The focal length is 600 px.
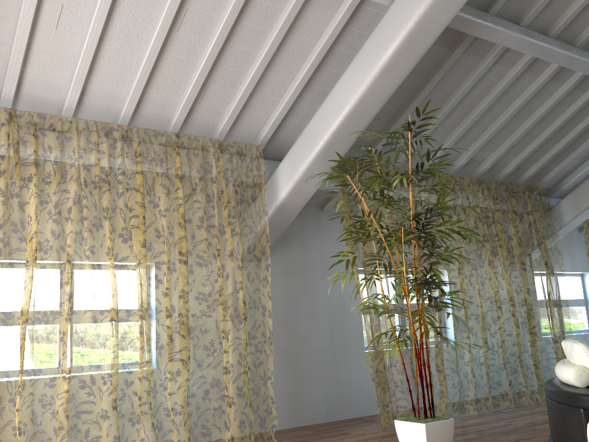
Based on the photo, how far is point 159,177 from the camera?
437 inches

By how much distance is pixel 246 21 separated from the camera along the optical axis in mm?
4342

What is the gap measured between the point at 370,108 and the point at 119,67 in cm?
192

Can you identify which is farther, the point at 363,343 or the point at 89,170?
the point at 89,170

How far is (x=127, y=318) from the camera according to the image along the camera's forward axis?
1072 centimetres

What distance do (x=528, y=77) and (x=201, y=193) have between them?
648cm

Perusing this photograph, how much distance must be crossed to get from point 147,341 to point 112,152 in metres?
10.5

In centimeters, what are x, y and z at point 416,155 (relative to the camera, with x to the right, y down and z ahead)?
(132, -70, 646)

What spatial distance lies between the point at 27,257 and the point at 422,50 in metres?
15.5

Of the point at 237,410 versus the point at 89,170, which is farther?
the point at 89,170

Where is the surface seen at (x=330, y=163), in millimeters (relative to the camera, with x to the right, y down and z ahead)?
(307, -492, 5092)

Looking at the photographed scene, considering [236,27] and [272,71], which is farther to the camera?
[272,71]

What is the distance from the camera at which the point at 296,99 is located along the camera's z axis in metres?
5.17

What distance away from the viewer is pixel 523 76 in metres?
5.90

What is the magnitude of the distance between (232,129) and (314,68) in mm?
913

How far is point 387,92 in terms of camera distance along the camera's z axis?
15.0 ft

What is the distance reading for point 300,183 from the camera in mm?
5200

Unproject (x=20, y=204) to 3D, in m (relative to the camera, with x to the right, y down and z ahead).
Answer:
(-4.82, -0.29, 10.41)

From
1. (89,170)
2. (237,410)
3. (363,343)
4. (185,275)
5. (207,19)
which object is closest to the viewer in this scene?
(207,19)

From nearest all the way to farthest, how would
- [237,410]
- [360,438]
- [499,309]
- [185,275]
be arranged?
[360,438], [237,410], [499,309], [185,275]

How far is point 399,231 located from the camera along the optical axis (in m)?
4.38

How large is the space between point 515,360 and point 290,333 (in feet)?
19.7

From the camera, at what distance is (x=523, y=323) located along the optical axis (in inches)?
431
